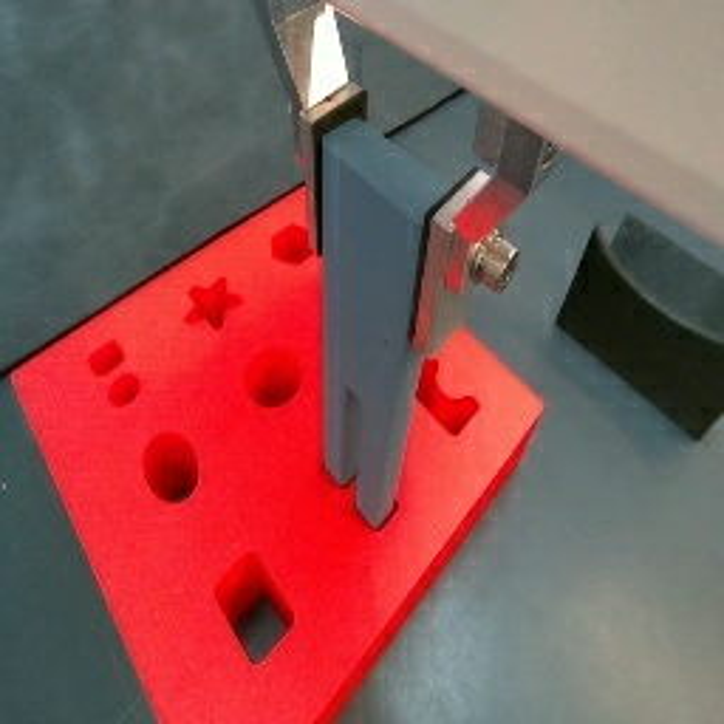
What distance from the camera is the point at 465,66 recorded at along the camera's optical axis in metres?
0.076

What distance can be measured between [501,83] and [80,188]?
1.189 ft

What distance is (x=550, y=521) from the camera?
27.6cm

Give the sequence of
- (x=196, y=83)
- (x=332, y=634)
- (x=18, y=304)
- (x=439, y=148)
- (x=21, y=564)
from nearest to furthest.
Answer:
(x=332, y=634), (x=21, y=564), (x=18, y=304), (x=196, y=83), (x=439, y=148)

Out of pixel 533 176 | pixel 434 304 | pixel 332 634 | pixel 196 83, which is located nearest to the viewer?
pixel 533 176

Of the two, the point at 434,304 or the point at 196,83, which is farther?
the point at 196,83

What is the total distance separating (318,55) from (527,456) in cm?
24.5

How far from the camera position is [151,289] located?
0.980 feet

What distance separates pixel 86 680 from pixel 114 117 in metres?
0.302

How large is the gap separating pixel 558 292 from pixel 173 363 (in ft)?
1.022

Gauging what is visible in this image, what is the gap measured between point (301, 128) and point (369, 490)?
0.121m

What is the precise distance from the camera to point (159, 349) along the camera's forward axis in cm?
27.4

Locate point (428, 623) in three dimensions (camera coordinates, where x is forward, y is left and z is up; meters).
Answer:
(0.244, -0.042, -0.107)

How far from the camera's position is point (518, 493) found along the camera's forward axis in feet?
0.937

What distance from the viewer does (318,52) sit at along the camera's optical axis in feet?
0.402

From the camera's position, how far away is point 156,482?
25.0 cm

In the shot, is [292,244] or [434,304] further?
[292,244]

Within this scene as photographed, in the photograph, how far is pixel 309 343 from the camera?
0.917 ft

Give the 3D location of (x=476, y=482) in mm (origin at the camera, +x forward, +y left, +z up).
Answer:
(234, -65, -47)

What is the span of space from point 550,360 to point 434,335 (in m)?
0.253

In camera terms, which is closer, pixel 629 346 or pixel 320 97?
pixel 320 97

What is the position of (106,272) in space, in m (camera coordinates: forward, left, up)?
(0.350, 0.197, 0.055)

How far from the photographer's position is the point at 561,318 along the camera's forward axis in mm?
355
